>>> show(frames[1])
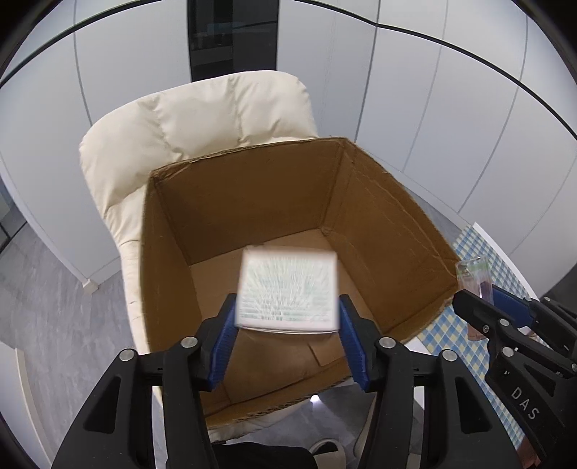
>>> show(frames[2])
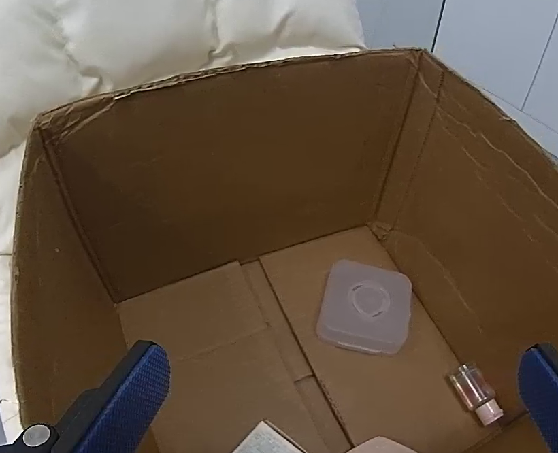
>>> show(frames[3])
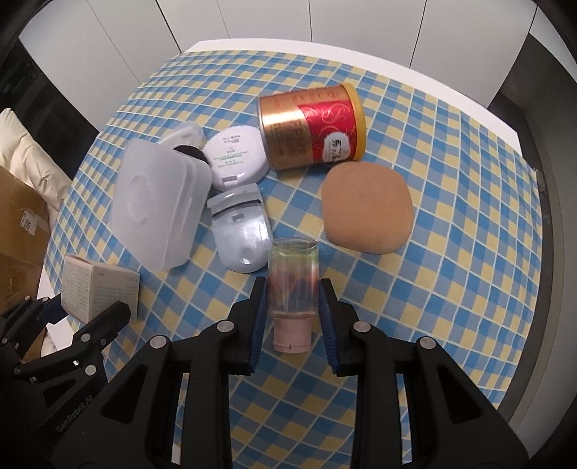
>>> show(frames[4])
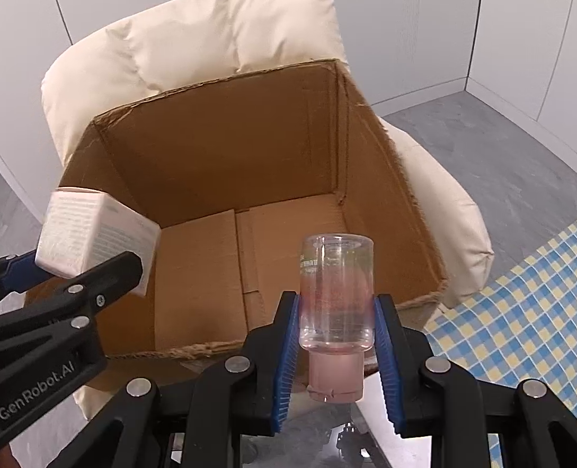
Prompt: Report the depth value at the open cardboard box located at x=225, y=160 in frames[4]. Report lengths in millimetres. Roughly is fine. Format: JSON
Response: {"estimate_mm": 394}

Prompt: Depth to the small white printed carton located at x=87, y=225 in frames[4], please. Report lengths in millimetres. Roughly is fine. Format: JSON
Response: {"estimate_mm": 131}

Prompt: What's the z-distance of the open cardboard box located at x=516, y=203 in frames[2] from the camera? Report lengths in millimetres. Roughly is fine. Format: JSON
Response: {"estimate_mm": 254}

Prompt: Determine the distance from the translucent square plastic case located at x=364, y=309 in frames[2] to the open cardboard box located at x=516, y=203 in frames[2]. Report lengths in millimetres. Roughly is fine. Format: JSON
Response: {"estimate_mm": 158}

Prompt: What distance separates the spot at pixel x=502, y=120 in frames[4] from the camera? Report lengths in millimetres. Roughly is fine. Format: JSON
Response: {"estimate_mm": 1143}

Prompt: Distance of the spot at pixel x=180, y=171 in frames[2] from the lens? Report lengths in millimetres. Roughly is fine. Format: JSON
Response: {"estimate_mm": 295}

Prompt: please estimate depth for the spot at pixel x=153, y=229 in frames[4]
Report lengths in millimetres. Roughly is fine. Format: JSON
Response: {"estimate_mm": 170}

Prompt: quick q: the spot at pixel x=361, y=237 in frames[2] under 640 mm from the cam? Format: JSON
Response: {"estimate": true}

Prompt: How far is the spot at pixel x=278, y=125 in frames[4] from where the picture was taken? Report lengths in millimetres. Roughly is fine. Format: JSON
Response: {"estimate_mm": 363}

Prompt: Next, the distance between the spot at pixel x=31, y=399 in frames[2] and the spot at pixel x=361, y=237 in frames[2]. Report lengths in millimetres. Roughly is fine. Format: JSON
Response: {"estimate_mm": 363}

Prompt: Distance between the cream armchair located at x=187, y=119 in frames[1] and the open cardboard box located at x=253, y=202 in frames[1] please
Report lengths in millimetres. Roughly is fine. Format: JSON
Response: {"estimate_mm": 220}

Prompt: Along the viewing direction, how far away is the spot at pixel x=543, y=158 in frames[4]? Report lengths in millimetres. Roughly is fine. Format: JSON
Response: {"estimate_mm": 978}

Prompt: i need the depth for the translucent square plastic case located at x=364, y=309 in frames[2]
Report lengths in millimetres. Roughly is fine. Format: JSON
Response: {"estimate_mm": 350}

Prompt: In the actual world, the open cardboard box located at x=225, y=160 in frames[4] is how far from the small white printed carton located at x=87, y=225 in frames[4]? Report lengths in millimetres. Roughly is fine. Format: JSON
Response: {"estimate_mm": 277}

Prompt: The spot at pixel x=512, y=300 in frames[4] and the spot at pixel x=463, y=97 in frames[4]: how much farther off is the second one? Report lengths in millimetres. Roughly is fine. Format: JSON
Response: {"estimate_mm": 980}

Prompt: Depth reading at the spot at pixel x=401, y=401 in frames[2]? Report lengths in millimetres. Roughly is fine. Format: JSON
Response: {"estimate_mm": 322}

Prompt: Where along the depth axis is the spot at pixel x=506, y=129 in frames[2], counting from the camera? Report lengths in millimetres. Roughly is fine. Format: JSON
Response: {"estimate_mm": 239}

